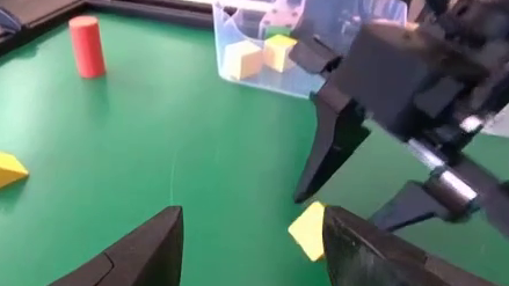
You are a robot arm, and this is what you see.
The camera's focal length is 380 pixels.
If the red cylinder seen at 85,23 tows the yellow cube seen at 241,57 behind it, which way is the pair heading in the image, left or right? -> left
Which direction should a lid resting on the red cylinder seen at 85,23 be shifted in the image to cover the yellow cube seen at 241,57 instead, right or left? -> right
